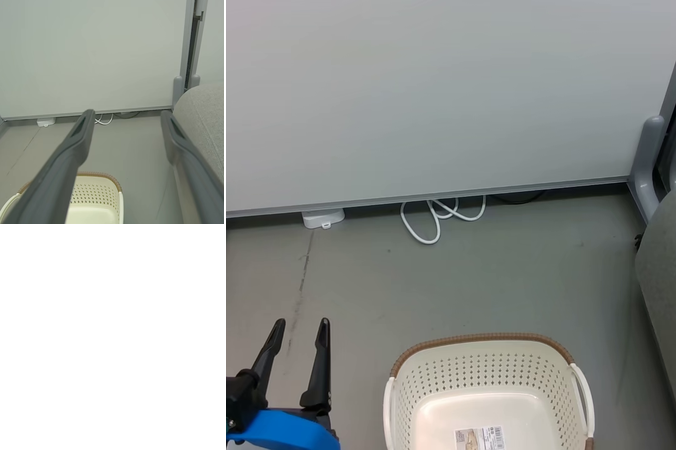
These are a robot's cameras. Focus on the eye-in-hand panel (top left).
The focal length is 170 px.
### In this picture, how far from the camera is the cushion at x=219, y=121? (in inches)
12.5

### In this picture, how far from the camera is the spot at x=182, y=31? (in inches)
24.4

### In this picture, how far from the camera is the spot at x=150, y=221? (in inches)
20.0

### In this picture, how far from the camera is the spot at x=109, y=45? (in inches)
26.8

### In this picture, how far from the camera is the spot at x=144, y=223? (in inches)
20.0

### In this picture, how far from the camera is the spot at x=202, y=140? (in inches)
12.5

### Calculate the distance from the spot at x=26, y=83 to the cushion at x=219, y=121. (in inches)
32.0

